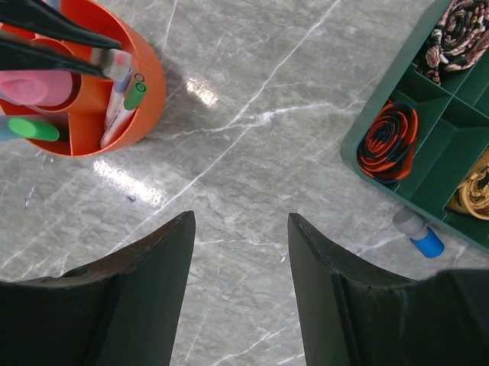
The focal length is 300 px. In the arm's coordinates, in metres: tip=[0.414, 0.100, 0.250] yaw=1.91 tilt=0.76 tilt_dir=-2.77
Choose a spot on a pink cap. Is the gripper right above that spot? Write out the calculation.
Pink cap: at (46, 88)
Going straight down, the gripper lands at: (254, 173)
Error right in the picture ≈ -0.156 m
Error up in the picture ≈ 0.081 m
Picture right, in the arm's axes = (cos(yaw), sin(yaw)) = (cos(1.91), sin(1.91)) = (-0.333, 0.943)
Picture up, in the arm's axes = (-sin(yaw), cos(yaw)) = (-0.943, -0.333)
Move = error right * picture right + error up * picture up = -0.156 * (-0.333, 0.943) + 0.081 * (-0.943, -0.333) = (-0.024, -0.174) m
Goal = tip + move = (0.414, 0.100) + (-0.024, -0.174) = (0.390, -0.074) m
Length of the move = sqrt((-0.024)^2 + (-0.174)^2) = 0.176 m
Lined up (within 0.02 m)? 0.176 >= 0.02, so no
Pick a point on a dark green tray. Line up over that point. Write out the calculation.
Dark green tray: at (452, 110)
Going straight down, the gripper lands at: (254, 173)
Error right in the picture ≈ 0.221 m
Error up in the picture ≈ 0.075 m
Picture right, in the arm's axes = (cos(yaw), sin(yaw)) = (cos(1.91), sin(1.91)) = (-0.333, 0.943)
Picture up, in the arm's axes = (-sin(yaw), cos(yaw)) = (-0.943, -0.333)
Move = error right * picture right + error up * picture up = 0.221 * (-0.333, 0.943) + 0.075 * (-0.943, -0.333) = (-0.144, 0.183) m
Goal = tip + move = (0.414, 0.100) + (-0.144, 0.183) = (0.270, 0.283) m
Length of the move = sqrt((-0.144)^2 + 0.183^2) = 0.233 m
Lined up before the move (within 0.02 m)? 0.233 >= 0.02, so no
